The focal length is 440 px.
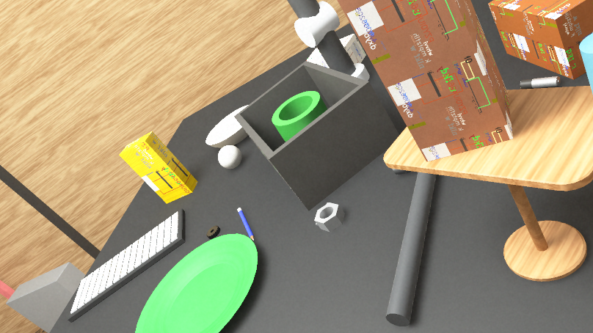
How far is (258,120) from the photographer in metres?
0.96

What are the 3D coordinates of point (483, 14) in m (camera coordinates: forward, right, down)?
(0.925, 0.392, -0.320)

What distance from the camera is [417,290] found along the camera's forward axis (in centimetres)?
49.3

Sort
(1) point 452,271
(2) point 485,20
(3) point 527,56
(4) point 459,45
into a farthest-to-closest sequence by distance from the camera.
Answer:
1. (2) point 485,20
2. (3) point 527,56
3. (1) point 452,271
4. (4) point 459,45

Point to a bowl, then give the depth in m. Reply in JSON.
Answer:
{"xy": [226, 131], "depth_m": 1.237}

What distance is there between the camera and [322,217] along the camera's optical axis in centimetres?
67.8

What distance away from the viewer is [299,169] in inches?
27.70

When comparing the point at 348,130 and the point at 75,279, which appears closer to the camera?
the point at 348,130

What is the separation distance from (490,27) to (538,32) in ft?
0.83

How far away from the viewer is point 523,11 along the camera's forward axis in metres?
0.63

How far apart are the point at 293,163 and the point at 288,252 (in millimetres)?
141

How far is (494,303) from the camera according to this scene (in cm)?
43.2

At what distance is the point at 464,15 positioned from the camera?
0.30 metres

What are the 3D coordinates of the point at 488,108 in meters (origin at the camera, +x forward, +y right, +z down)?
(0.332, 0.145, -0.044)

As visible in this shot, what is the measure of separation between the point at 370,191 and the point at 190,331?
34.9cm

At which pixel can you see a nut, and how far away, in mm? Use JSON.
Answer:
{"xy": [333, 218], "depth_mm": 651}

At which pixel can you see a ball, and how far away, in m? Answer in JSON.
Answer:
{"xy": [230, 157], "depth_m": 1.013}

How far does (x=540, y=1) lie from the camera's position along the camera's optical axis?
62.5 cm

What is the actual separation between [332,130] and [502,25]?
12.77 inches

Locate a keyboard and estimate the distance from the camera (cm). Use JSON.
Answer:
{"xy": [128, 264], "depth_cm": 93.8}

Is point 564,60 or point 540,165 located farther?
point 564,60
